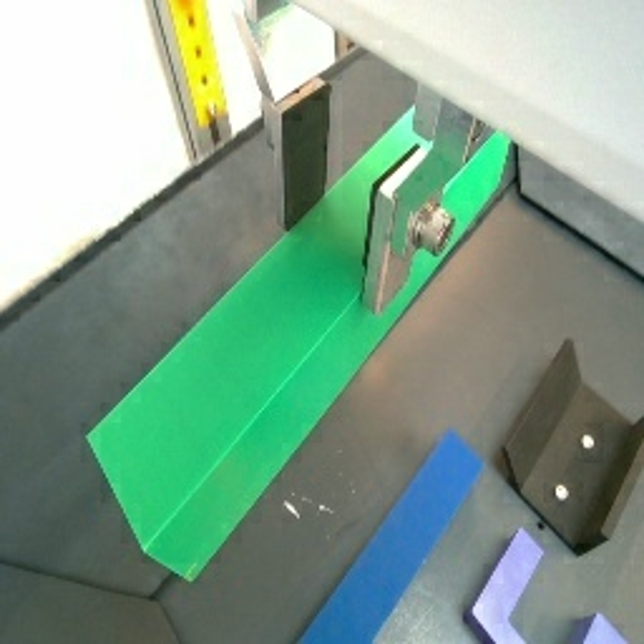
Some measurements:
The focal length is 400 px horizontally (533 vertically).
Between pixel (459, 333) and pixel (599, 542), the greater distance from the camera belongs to pixel (459, 333).
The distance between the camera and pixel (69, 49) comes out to 31 cm.
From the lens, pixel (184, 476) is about 13 cm away.
